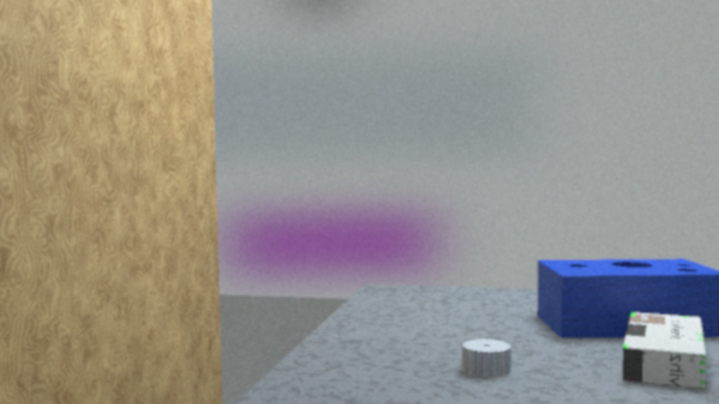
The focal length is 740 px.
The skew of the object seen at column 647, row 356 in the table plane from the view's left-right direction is 67°.
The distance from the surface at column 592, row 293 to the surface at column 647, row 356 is 135 mm.
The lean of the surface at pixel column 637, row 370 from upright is 0°.
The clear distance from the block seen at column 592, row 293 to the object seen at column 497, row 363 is 109 mm.
